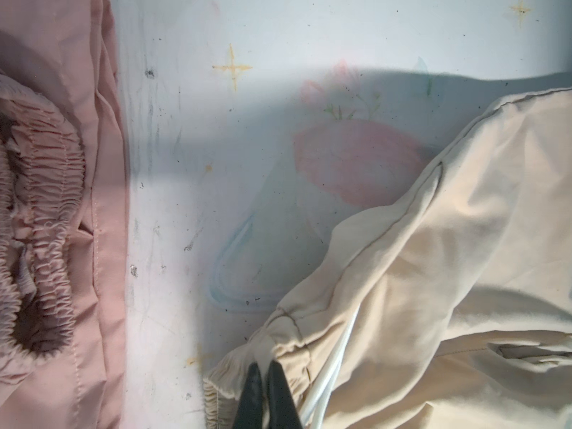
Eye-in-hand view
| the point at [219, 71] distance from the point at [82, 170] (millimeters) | 118 |
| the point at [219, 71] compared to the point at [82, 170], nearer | point at [82, 170] |
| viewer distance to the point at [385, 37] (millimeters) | 247 |
